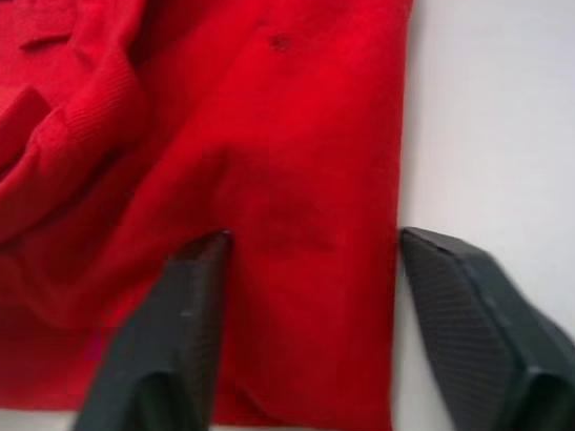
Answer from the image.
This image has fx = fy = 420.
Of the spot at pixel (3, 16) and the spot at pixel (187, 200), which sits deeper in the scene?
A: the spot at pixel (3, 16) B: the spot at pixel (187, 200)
A
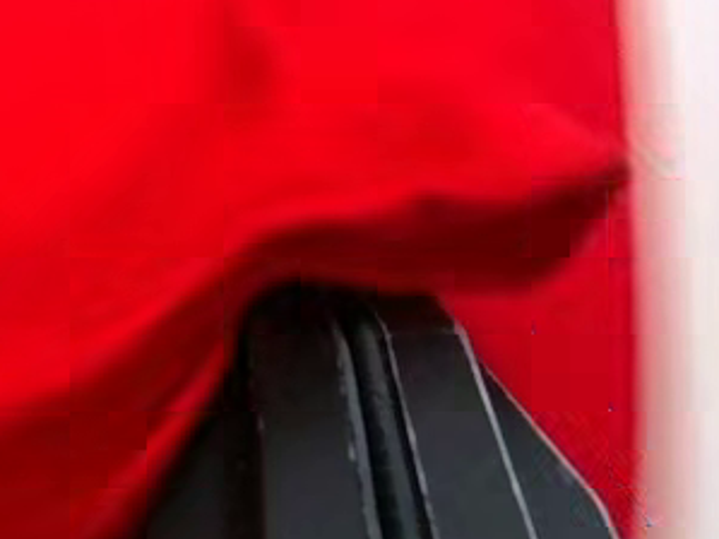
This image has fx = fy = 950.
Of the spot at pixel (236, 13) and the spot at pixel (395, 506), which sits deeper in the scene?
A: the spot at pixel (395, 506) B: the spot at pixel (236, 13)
B
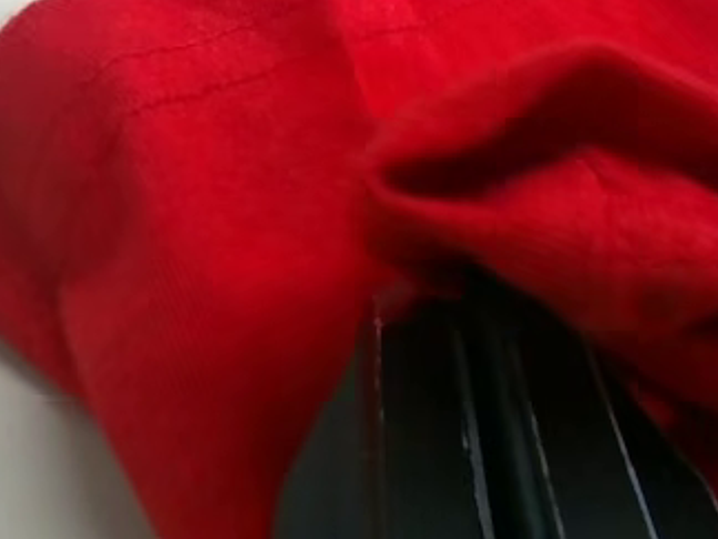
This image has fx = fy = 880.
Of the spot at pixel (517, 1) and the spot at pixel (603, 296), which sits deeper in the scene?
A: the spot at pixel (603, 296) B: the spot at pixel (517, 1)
B
